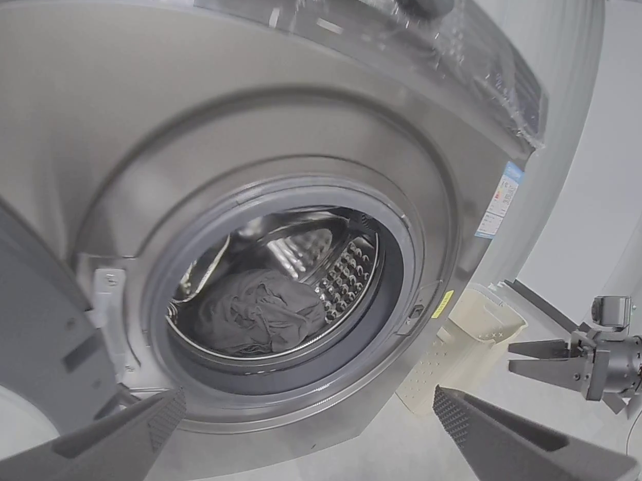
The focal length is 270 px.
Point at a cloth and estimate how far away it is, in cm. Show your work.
Location: (258, 312)
Edge pixels: (194, 321), (321, 302)
Size in the image = √((321 - 194)² + (321 - 302)²) = 128 px
True size ≈ 22.1 cm
Depth = focal length × true size / size in the image = 270 × 22.1 / 128 = 46.6 cm
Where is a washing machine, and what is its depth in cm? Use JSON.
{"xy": [217, 75], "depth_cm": 13.1}
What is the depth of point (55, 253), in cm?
14.3
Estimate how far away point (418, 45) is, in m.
0.152
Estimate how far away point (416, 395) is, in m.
0.707
